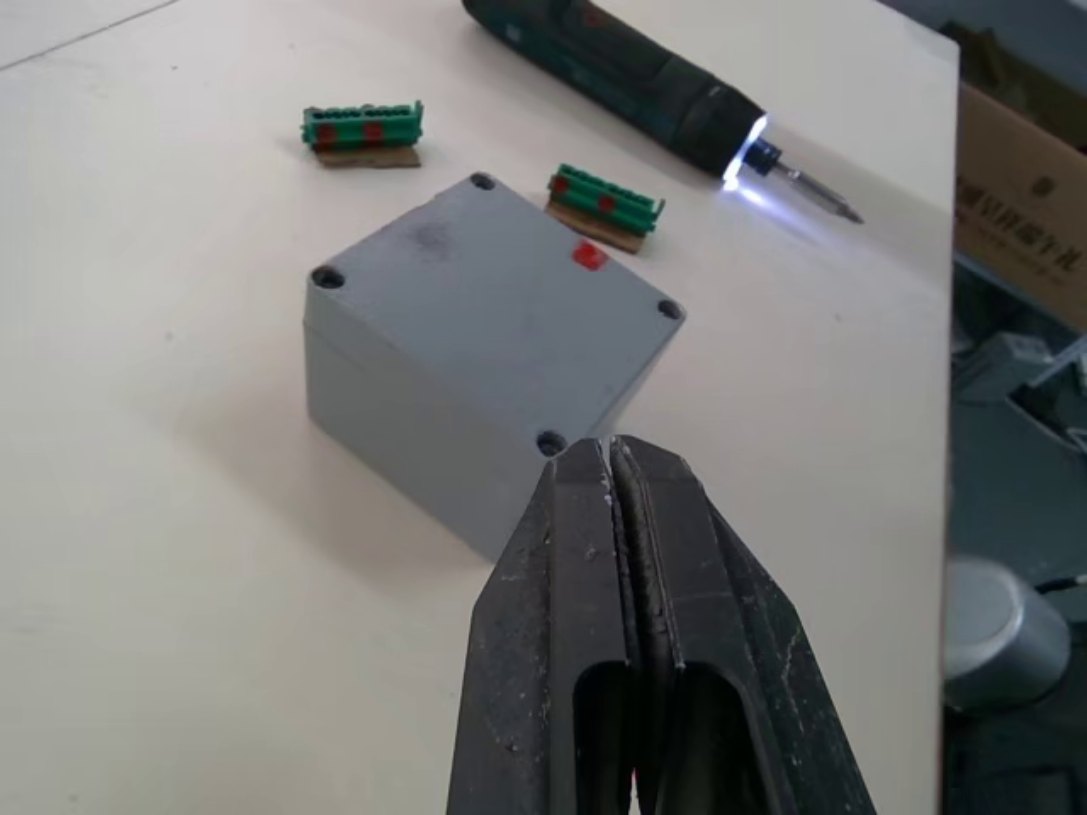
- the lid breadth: 77 mm
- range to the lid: 177 mm
